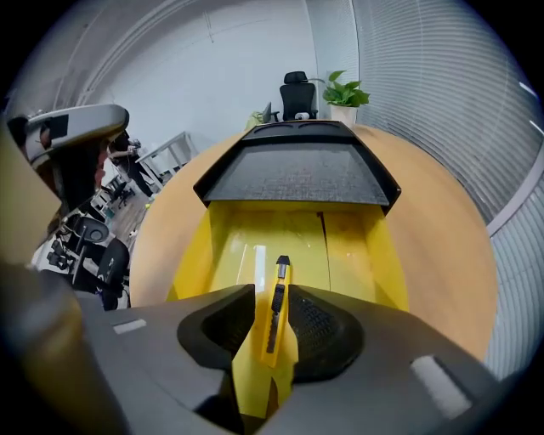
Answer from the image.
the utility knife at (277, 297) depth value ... 11.3 cm.
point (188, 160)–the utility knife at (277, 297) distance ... 314.5 cm.
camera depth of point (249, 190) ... 13.1 cm.
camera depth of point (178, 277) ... 10.2 cm.
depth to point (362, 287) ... 10.1 cm.
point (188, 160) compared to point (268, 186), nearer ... Point (268, 186).
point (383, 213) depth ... 10.2 cm.
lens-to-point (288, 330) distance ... 9.4 cm.
